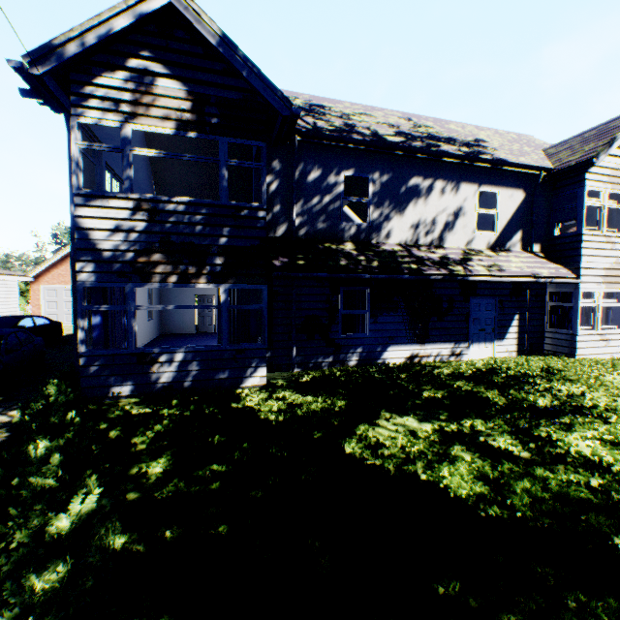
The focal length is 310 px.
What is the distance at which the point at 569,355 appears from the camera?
439 inches

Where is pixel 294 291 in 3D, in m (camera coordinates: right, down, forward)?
(-0.47, -0.56, 9.11)

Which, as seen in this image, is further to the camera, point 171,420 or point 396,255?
point 396,255

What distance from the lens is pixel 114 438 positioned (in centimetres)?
559

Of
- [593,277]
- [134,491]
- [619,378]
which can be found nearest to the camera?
[134,491]

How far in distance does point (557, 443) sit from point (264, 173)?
831 centimetres

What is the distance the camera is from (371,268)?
28.2ft

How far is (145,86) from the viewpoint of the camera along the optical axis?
6914mm

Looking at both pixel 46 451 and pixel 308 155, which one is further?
pixel 308 155

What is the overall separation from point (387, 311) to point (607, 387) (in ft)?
20.4

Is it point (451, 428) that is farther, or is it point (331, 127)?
point (331, 127)

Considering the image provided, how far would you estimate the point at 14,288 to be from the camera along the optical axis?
2067cm

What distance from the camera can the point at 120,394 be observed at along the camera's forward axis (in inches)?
280

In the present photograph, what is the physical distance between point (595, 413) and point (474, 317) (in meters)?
4.74

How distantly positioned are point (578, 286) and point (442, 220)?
539 cm

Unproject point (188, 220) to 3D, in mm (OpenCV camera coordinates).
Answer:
(-2862, -2109, 7297)

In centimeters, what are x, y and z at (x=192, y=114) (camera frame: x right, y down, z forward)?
(-273, -453, 720)

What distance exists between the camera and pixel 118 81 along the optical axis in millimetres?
6770

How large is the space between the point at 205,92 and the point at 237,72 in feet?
2.91

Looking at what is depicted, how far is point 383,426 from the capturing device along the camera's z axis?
5957mm

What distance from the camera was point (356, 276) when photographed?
8219mm

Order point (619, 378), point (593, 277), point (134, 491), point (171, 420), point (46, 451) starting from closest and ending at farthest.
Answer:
point (134, 491)
point (46, 451)
point (171, 420)
point (619, 378)
point (593, 277)

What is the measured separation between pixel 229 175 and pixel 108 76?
9953 millimetres
